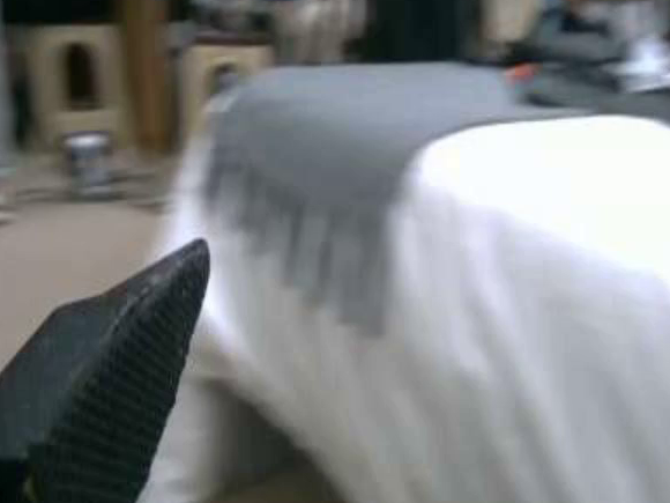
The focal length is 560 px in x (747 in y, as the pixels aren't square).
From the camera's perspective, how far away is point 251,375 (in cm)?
74.0

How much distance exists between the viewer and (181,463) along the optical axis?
3.002 feet

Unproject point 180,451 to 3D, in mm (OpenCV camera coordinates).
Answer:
(-236, 233, 911)

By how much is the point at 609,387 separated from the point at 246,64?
1.639m

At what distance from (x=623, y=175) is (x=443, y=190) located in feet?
0.450

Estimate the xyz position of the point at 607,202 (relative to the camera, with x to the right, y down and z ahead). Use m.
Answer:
(0.179, -0.024, 0.353)

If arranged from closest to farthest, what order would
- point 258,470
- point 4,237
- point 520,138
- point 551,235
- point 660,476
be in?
point 660,476 < point 551,235 < point 520,138 < point 258,470 < point 4,237

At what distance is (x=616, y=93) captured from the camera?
738 mm

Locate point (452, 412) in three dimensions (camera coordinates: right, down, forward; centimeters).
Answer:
(8.8, 9.0, 41.4)

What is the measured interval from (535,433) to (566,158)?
17.3 cm

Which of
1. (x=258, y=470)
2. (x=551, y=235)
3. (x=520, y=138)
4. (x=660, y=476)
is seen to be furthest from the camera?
(x=258, y=470)

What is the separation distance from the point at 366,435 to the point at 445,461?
115mm

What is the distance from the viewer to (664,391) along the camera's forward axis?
0.283 m

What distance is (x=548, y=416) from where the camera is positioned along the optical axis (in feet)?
1.122

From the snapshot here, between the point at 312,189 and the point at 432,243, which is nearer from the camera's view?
the point at 432,243

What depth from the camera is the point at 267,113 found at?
2.241 feet

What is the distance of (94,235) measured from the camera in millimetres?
1882

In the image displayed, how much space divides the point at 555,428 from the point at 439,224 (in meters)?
0.151

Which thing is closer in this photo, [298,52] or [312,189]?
[312,189]

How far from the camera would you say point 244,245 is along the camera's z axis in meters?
0.716

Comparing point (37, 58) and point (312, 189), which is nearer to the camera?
point (312, 189)

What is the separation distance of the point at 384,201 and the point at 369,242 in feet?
0.103

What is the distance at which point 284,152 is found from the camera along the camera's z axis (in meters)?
0.635
